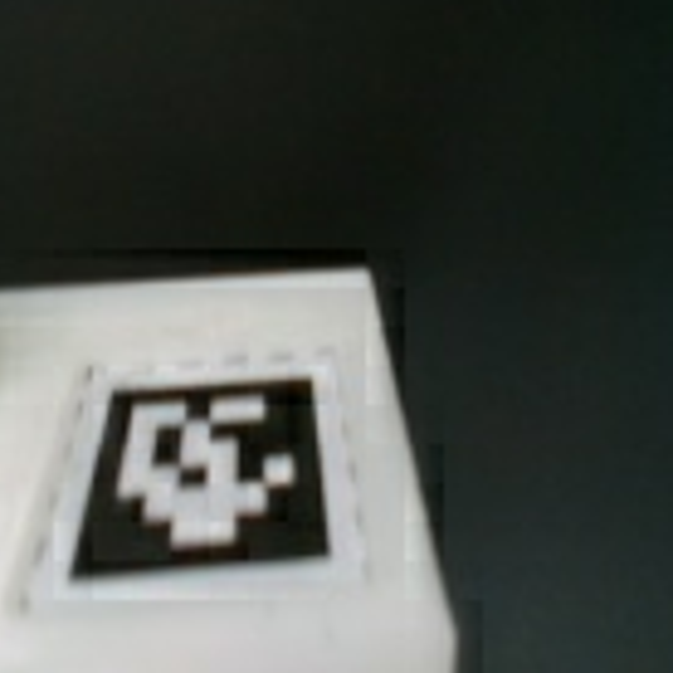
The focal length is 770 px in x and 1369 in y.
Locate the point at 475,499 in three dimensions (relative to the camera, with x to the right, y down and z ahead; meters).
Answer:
(0.022, 0.015, 0.123)

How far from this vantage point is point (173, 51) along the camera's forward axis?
109mm

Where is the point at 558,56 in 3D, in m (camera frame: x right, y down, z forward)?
(0.032, -0.023, 0.113)

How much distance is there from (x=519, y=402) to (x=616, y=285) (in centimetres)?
1.7

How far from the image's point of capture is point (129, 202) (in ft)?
0.37

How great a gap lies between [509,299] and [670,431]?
0.03 meters

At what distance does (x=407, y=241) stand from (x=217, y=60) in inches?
1.24

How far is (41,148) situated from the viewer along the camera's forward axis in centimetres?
11.0

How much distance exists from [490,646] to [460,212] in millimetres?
41

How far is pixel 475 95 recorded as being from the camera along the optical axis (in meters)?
0.11

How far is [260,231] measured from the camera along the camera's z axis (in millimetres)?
114

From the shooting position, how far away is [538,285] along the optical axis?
0.386 feet

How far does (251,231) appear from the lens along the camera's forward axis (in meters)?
0.11

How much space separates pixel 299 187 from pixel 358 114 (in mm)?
10

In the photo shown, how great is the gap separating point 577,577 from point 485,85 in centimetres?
4.8

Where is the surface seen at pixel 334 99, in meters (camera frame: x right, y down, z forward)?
(0.000, -0.019, 0.111)

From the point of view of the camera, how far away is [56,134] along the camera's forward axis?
110 millimetres

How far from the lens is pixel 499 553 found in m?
0.12
